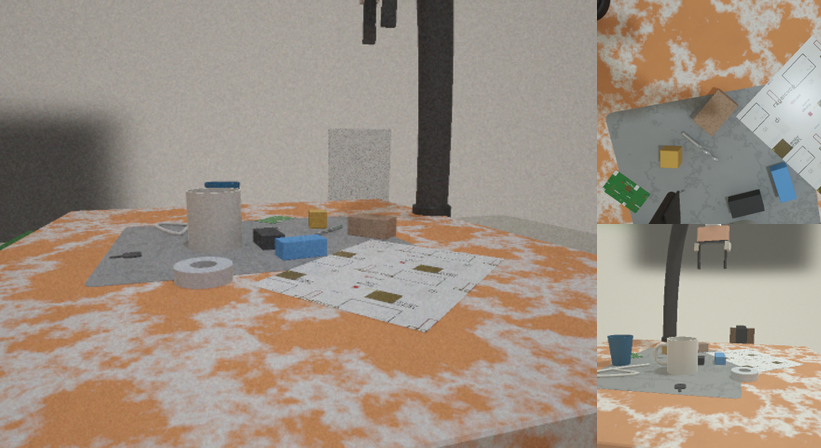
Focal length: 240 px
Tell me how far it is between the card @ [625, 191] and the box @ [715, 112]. Around 25.7 cm.
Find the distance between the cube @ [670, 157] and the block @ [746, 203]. Around 17.2 cm.
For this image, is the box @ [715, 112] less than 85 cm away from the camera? Yes.
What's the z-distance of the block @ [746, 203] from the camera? Around 46.7 cm.
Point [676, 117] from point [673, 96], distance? Around 4.2 cm.
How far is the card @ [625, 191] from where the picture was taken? Around 51.9 cm.
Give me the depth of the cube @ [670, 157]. Around 46.1 cm.
